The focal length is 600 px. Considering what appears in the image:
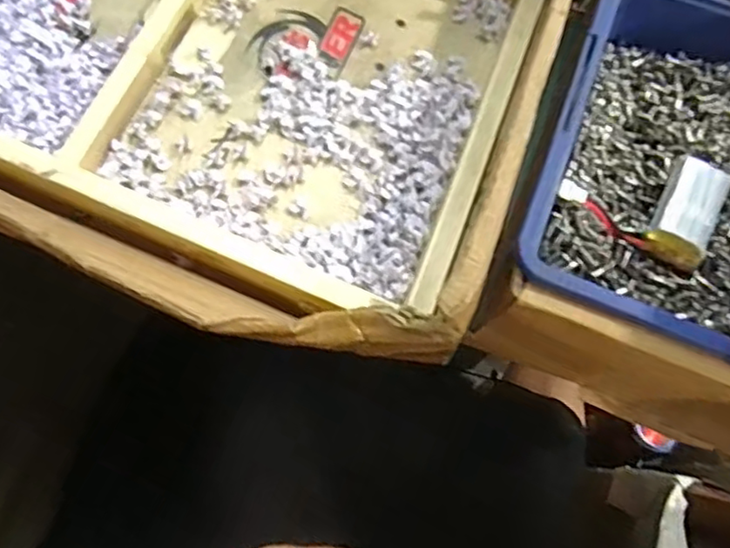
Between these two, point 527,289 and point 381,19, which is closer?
point 527,289

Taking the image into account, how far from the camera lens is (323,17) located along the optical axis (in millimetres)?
296

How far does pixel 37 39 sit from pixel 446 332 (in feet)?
0.767

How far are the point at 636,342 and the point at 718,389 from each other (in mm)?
29

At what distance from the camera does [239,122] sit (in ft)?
0.884

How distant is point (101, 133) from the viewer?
0.244m

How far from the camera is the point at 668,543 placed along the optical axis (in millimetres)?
626

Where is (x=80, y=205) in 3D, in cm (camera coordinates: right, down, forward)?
(-11.9, -2.9, 23.6)

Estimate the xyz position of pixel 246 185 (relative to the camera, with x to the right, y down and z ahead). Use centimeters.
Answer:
(-5.3, -4.0, 26.1)

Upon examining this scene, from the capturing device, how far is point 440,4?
305 mm

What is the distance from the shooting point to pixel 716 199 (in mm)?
248

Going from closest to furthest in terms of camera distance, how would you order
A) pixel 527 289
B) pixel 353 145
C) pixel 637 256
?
pixel 527 289 < pixel 637 256 < pixel 353 145

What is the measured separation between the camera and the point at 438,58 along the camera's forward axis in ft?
0.959

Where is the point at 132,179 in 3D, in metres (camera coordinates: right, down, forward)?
(-0.103, -0.042, 0.253)

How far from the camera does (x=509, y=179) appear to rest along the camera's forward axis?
228 mm

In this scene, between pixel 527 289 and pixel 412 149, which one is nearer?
pixel 527 289

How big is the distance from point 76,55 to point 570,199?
0.755 feet

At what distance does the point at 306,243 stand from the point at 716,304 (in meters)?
0.153

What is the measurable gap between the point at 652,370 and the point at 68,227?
22.9cm

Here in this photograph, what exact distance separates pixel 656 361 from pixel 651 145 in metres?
0.093

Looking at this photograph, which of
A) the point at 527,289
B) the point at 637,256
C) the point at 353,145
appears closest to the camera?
the point at 527,289

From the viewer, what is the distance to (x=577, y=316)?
221mm

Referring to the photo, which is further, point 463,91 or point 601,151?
point 463,91
